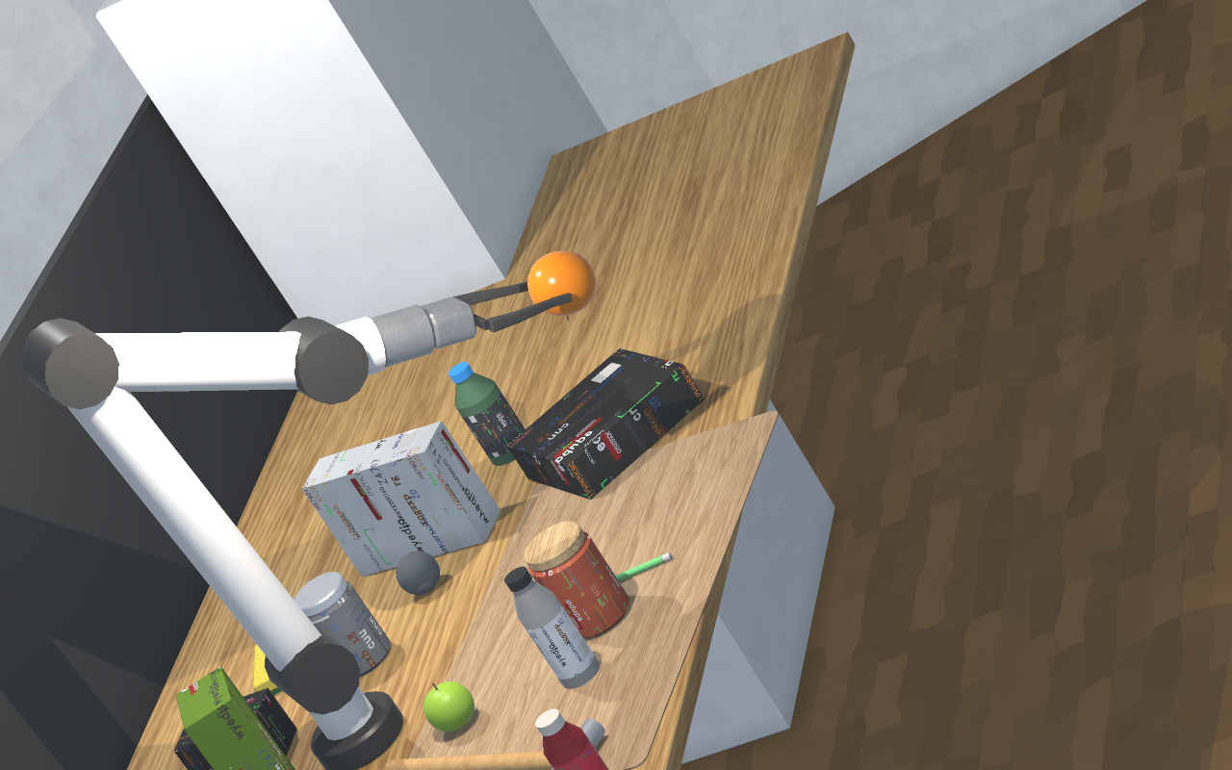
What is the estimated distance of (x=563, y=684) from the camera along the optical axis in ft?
13.195

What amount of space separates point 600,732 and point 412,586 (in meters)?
0.580

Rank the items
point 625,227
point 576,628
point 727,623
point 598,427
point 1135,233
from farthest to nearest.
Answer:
point 1135,233
point 727,623
point 625,227
point 598,427
point 576,628

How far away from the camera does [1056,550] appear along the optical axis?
217.97 inches

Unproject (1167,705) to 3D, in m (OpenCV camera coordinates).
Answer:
(0.809, 0.471, 5.034)

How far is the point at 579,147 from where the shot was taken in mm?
5404

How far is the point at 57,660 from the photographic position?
4.386 metres

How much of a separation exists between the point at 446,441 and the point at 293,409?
75.3 cm

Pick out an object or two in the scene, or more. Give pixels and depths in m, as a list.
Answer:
- jar (577,577): 4.046 m
- ball (418,573): 4.379 m

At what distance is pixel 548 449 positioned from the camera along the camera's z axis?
14.531 ft

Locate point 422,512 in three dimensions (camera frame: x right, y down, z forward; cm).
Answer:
(-25.2, 16.5, 444.8)

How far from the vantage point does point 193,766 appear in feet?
13.980

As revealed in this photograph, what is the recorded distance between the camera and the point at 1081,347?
6.034 metres

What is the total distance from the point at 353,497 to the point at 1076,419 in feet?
5.838

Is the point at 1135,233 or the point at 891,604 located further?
the point at 1135,233

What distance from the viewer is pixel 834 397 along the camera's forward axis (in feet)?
20.867

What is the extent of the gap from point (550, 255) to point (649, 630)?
47.6 cm

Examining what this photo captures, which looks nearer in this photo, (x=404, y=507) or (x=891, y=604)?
(x=404, y=507)
